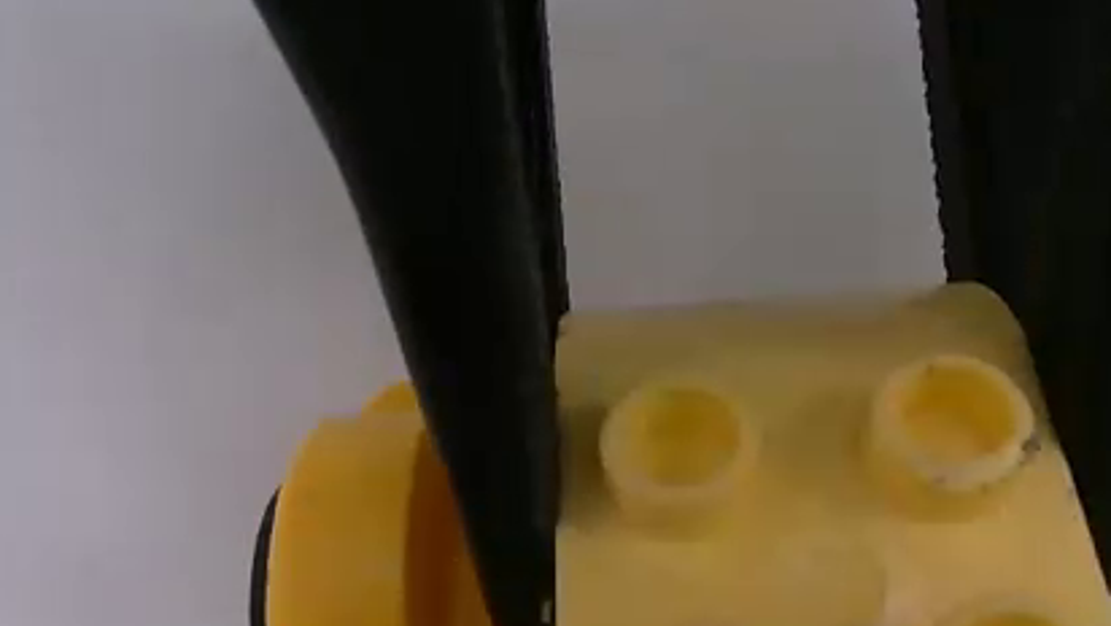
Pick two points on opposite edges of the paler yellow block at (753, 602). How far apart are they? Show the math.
True size ≈ 3.2 cm
Opposite edges: (558, 605), (1108, 597)
Apparent size = √((1108 - 558)² + (605 - 597)²) = 550 px
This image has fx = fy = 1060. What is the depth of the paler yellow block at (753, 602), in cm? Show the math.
Depth = focal length × true size / apparent size = 1060 × 3.2 / 550 = 6.2 cm
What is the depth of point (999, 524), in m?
0.064
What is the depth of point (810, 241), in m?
0.138
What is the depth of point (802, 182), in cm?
14.4
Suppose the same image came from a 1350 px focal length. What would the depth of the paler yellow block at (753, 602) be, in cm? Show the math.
Depth = focal length × true size / apparent size = 1350 × 3.2 / 550 = 7.9 cm
